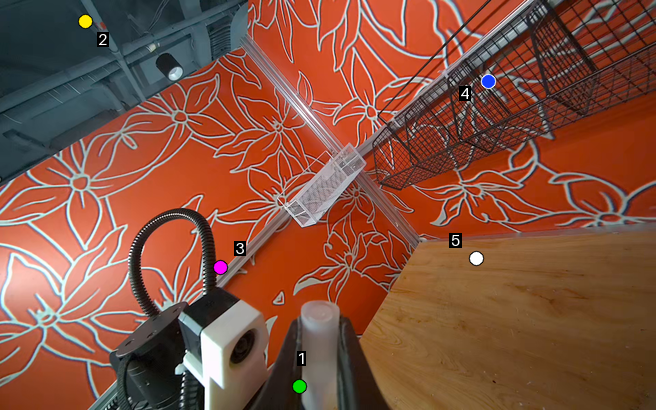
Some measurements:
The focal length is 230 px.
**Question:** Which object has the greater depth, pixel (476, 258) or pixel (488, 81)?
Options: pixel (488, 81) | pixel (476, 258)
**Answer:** pixel (476, 258)

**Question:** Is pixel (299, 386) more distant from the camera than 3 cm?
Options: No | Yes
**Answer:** Yes

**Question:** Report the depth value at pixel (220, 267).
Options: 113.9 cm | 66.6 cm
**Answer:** 66.6 cm

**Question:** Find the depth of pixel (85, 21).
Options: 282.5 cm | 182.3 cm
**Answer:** 182.3 cm

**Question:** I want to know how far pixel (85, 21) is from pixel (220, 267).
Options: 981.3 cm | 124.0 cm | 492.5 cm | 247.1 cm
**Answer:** 247.1 cm

